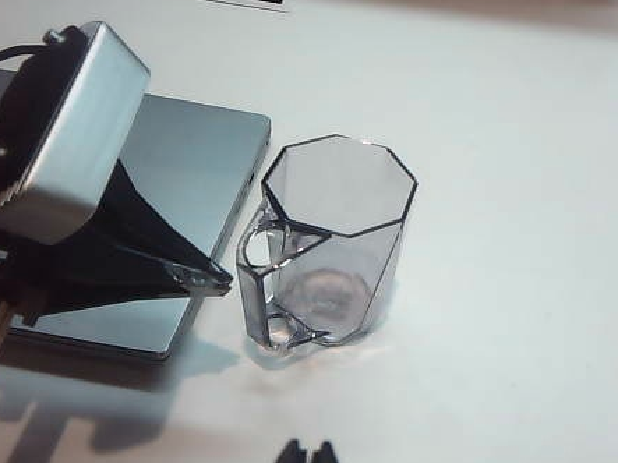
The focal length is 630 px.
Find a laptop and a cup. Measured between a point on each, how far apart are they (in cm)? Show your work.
Laptop: at (190, 156), depth ≈ 45.4 cm
Cup: at (317, 251), depth ≈ 31.2 cm
Difference in the image plane ≈ 11.9 cm
Depth difference = 45.4 - 31.2 = 14.2 cm
Straight-line distance = sqrt(difference in the image plane^2 + depth difference^2) = sqrt(11.9^2 + 14.2^2) = 18.5 cm
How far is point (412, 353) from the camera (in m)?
0.38
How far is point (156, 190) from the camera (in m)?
0.42
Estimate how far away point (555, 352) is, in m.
0.39
